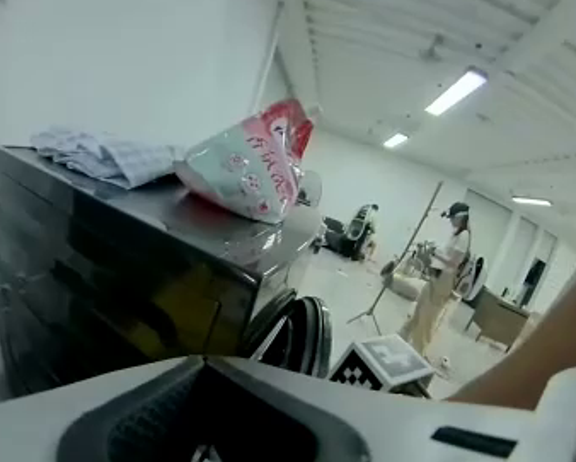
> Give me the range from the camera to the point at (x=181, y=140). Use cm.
About 123.9 cm
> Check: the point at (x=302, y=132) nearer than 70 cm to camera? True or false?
True
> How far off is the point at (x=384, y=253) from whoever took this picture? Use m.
About 5.643 m
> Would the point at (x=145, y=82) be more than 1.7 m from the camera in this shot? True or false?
False
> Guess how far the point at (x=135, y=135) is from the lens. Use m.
About 0.887 m
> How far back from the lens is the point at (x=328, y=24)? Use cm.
About 238.0 cm
